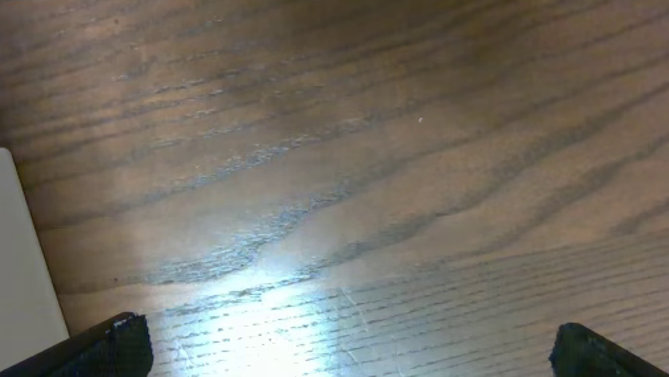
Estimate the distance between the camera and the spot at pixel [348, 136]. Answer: ~6.5 inches
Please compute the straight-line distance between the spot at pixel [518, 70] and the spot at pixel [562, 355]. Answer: ~4.2 inches
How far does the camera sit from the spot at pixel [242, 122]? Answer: ~6.5 inches
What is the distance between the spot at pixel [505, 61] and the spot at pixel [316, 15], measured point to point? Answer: ~2.8 inches
